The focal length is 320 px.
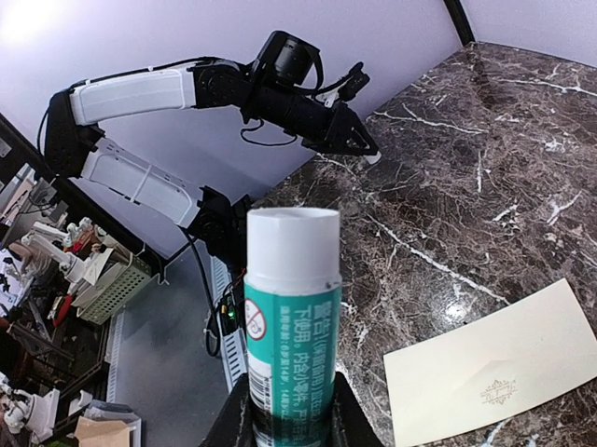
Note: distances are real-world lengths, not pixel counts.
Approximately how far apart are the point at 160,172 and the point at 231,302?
0.25m

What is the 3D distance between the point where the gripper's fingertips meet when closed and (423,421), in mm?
247

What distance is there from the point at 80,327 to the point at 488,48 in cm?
386.6

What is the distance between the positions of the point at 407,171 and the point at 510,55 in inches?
15.73

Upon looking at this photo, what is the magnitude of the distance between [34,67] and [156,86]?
1.313ft

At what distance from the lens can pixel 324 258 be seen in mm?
66

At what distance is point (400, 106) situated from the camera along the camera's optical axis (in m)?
0.62

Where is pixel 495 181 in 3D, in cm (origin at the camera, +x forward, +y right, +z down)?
(37.4, 28.2, -5.9)

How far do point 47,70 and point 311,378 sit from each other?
73.9 cm

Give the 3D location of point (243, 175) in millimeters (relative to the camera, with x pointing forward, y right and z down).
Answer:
(721, -105, -111)

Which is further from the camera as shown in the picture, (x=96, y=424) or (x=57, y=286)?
(x=57, y=286)

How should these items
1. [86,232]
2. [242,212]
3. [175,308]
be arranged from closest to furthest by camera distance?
[175,308] < [242,212] < [86,232]

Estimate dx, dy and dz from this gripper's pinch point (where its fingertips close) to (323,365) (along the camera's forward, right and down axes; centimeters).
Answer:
(-2.5, 0.7, -1.9)

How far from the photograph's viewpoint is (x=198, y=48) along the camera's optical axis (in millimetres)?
555

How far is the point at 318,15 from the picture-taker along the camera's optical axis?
0.58m

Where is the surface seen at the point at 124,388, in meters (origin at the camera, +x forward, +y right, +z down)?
(0.550, -0.348, 0.347)

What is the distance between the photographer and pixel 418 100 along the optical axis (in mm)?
600

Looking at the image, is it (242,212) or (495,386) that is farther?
(242,212)

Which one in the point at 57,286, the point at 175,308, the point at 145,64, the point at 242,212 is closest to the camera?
the point at 145,64

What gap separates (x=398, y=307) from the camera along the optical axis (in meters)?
0.35

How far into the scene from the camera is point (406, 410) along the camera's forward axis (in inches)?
10.59

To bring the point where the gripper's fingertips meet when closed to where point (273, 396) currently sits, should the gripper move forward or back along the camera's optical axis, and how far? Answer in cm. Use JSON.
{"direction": "back", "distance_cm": 2.5}

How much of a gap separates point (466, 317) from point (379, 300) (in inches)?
4.48

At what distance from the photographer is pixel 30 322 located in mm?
2433

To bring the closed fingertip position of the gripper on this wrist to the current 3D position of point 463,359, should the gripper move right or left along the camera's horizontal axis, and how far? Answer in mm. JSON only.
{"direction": "right", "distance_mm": 172}

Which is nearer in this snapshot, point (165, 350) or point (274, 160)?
point (165, 350)

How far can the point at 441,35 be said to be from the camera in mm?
660
